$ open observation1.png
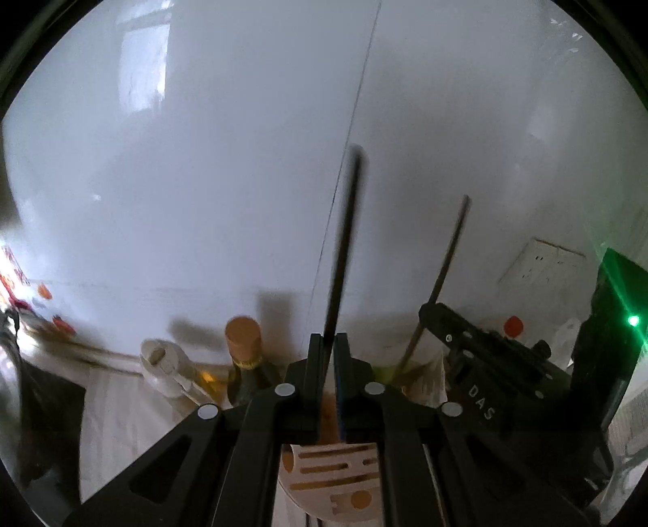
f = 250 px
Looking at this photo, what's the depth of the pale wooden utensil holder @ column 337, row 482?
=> 15.2 centimetres
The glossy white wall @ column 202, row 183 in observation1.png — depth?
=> 15.0 centimetres
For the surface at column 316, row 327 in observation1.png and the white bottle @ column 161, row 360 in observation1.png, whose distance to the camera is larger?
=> The surface at column 316, row 327 in observation1.png
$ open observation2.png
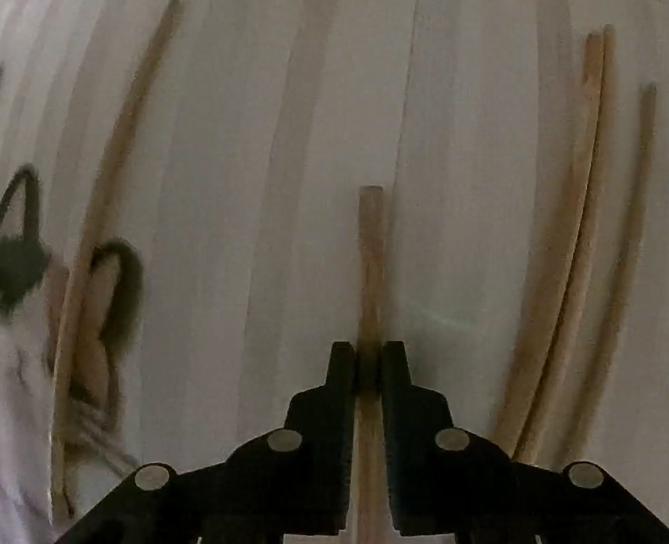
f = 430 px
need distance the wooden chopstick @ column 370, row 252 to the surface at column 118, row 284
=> 8.6 centimetres
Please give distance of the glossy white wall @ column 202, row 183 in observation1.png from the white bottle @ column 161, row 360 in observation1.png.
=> 19.4 centimetres
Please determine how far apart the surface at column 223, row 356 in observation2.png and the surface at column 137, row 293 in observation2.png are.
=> 3.7 centimetres
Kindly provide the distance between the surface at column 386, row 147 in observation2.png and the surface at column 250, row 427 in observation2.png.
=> 9.4 centimetres
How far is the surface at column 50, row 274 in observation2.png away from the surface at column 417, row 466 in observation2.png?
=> 14.5 centimetres
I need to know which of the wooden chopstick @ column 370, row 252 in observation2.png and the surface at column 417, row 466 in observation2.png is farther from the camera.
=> The wooden chopstick @ column 370, row 252 in observation2.png
